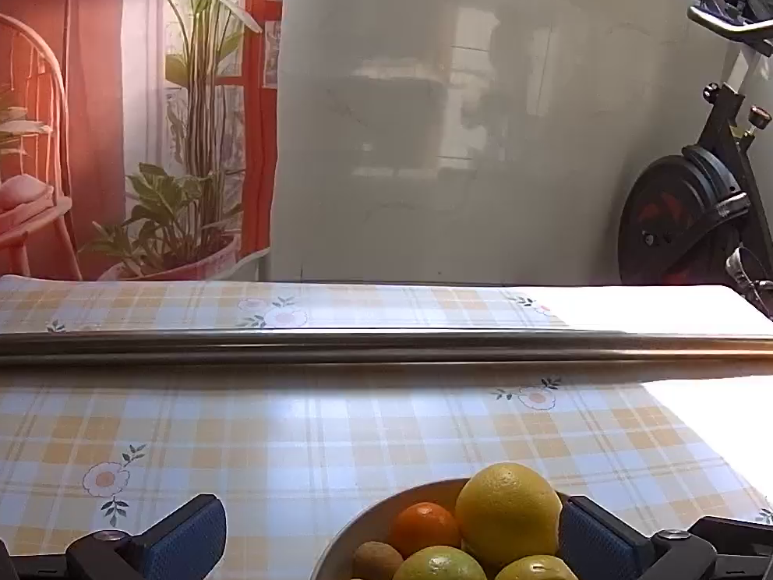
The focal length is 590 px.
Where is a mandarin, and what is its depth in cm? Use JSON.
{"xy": [425, 528], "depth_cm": 29.0}
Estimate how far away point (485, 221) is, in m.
1.60
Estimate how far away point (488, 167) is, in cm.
150.7
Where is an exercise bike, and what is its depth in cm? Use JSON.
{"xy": [736, 213], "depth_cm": 108.1}
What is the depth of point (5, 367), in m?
0.40
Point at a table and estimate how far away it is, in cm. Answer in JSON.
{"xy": [323, 439], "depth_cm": 38.7}
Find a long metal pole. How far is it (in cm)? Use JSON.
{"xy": [323, 345], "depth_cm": 44.6}
